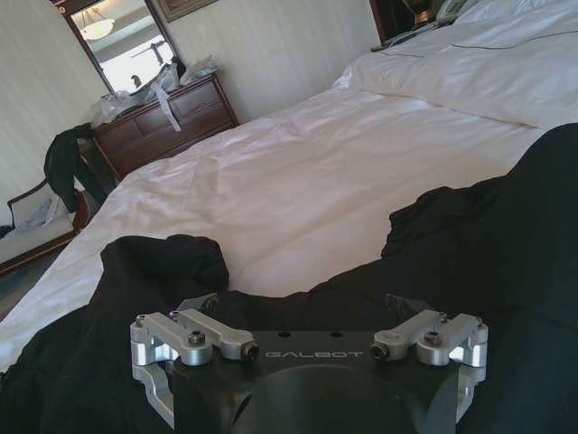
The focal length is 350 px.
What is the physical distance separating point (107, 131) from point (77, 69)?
0.72 meters

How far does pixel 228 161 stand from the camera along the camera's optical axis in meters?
1.12

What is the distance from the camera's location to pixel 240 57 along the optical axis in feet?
10.72

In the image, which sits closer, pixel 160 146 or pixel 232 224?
pixel 232 224

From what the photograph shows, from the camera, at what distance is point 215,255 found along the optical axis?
1.433ft

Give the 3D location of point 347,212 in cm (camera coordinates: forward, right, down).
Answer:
(53.1, 9.4, -1.2)

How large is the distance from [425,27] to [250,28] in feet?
5.70

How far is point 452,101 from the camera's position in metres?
0.71

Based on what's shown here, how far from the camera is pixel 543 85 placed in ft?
1.69

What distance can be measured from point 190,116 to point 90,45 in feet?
3.52

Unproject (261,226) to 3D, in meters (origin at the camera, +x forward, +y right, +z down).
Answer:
(0.620, -0.040, 0.012)

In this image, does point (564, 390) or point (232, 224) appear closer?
point (564, 390)

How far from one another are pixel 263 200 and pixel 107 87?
3.10m

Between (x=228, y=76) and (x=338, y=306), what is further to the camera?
(x=228, y=76)

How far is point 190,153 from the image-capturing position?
60.48 inches

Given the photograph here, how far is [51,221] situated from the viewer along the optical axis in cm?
281.7

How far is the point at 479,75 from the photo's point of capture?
681 mm
